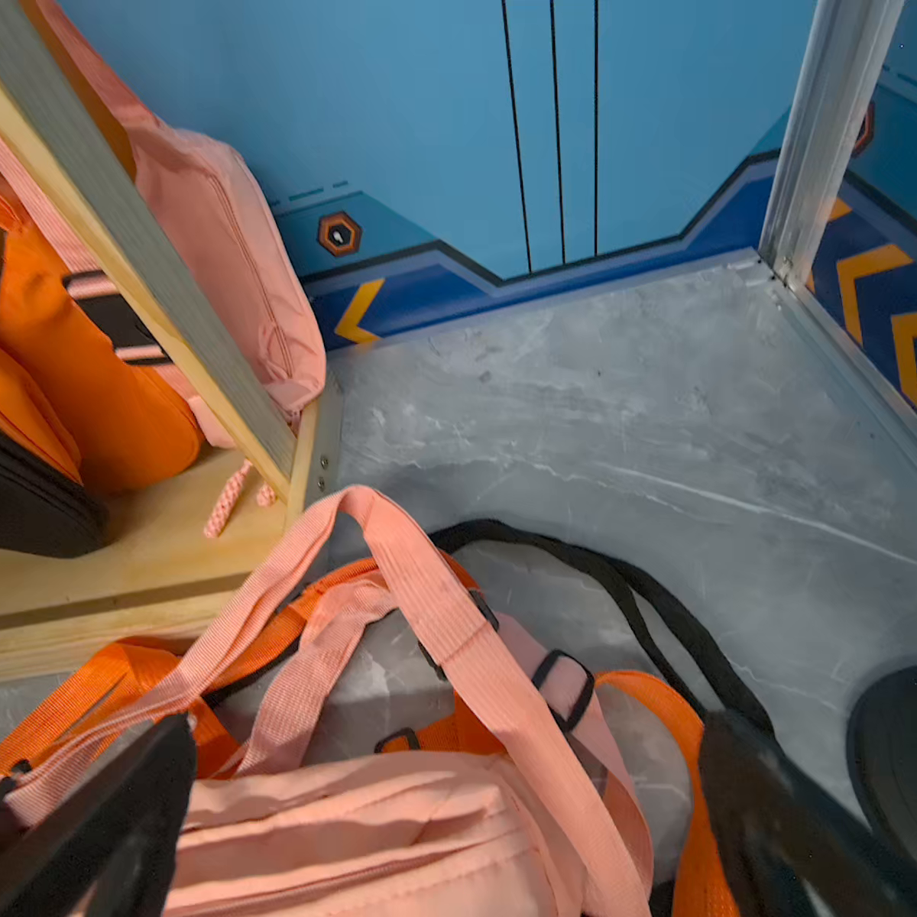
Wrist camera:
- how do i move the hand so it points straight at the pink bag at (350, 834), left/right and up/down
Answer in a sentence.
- Move 4.5 cm left and 16.0 cm down.
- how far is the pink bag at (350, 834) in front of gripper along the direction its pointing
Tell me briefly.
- 7.1 cm ahead.
